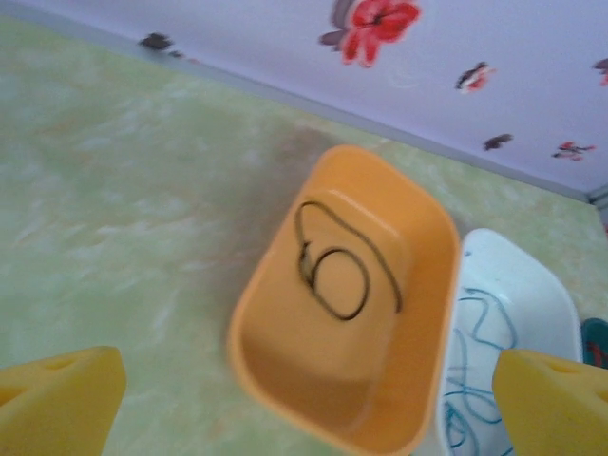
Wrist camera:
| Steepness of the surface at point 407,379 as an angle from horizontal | 84 degrees |
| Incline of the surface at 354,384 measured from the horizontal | 1 degree |
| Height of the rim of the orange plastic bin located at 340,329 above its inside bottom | 2.4 in |
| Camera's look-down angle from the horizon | 54 degrees |
